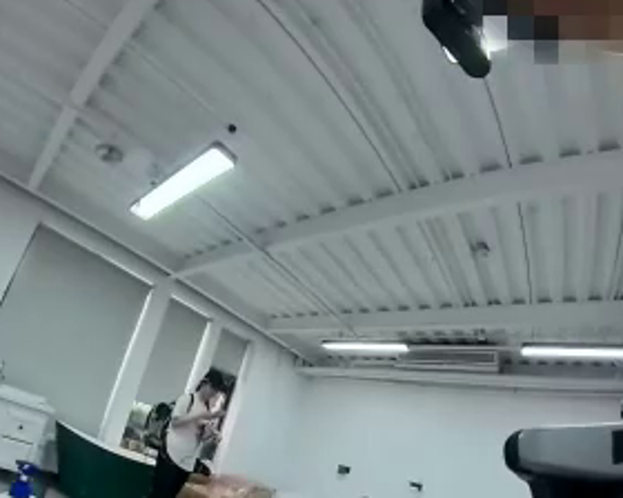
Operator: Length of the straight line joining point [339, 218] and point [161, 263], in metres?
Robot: 2.23
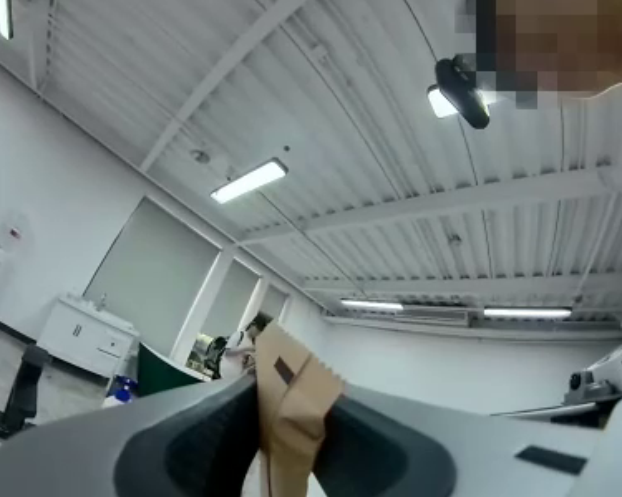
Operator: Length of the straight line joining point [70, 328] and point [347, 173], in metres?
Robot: 3.44
